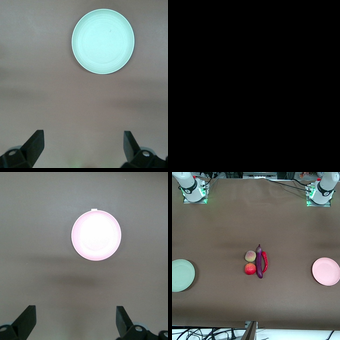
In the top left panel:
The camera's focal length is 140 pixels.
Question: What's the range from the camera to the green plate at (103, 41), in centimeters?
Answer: Roughly 50.3 centimeters from the viewpoint.

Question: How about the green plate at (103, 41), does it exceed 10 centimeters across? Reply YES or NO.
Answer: YES

